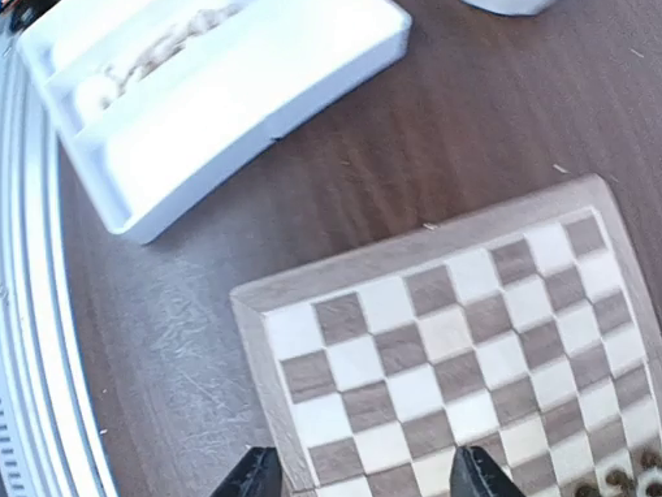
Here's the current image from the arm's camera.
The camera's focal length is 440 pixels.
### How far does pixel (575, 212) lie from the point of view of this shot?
0.284 m

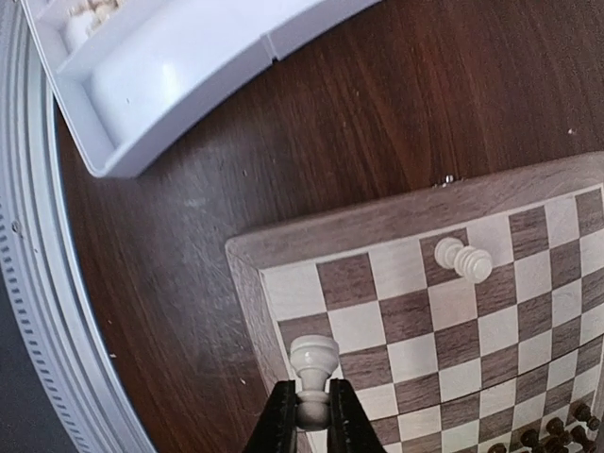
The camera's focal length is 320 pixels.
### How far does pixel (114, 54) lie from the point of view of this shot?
0.199 m

